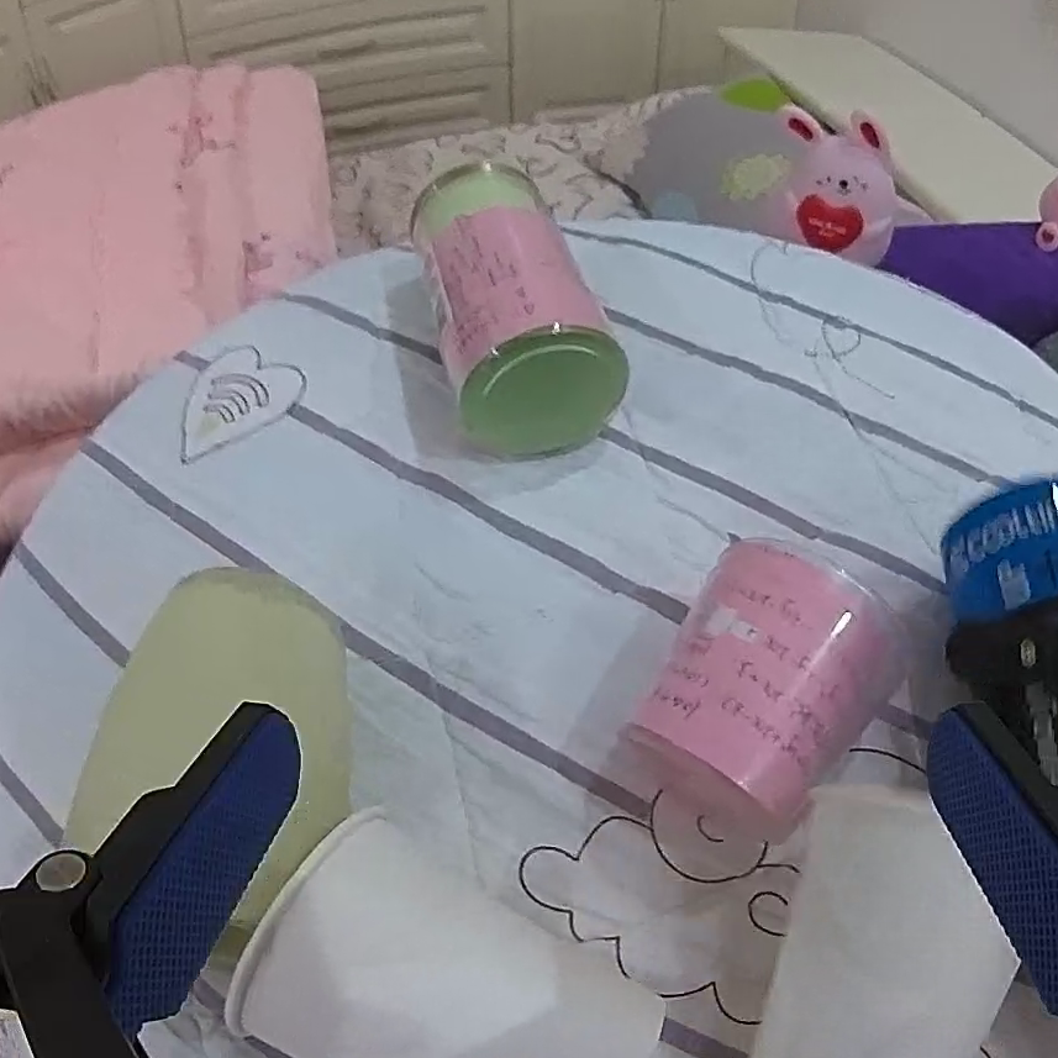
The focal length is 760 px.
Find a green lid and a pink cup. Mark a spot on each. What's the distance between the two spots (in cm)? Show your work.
Green lid: at (545, 396), depth ≈ 28.3 cm
Pink cup: at (768, 679), depth ≈ 19.1 cm
Difference in the image plane ≈ 10.7 cm
Depth difference = 28.3 - 19.1 = 9.2 cm
Total distance = √(difference in the image plane² + depth difference²) = √(10.7² + 9.2²) = 14.1 cm
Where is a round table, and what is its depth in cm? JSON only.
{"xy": [748, 368], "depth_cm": 34.4}
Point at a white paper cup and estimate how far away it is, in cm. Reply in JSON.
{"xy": [441, 1000], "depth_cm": 13.0}
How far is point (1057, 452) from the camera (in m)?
0.32
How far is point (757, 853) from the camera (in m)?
0.21
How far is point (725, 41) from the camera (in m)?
1.42
